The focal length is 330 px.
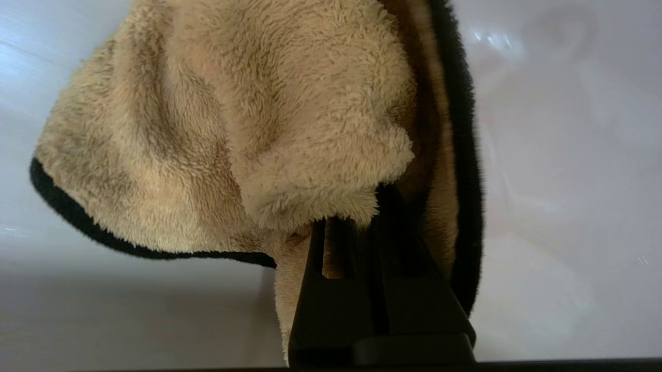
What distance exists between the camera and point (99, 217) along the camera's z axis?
13.0cm

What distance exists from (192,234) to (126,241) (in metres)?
0.028

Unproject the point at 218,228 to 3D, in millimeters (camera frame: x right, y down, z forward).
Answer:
(-47, 17, 136)

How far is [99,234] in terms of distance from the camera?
0.440 ft

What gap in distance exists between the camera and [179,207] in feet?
0.432

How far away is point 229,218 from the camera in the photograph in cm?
13.4

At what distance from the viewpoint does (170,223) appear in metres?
0.136

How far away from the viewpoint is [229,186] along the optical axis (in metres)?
0.129

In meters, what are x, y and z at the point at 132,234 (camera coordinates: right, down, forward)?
(-0.083, 0.019, 0.138)

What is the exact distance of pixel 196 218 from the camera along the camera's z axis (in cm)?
13.4

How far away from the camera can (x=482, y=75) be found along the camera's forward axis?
0.464 ft

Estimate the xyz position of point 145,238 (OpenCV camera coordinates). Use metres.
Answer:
(-0.078, 0.022, 0.139)

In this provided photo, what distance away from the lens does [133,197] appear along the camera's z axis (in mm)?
129
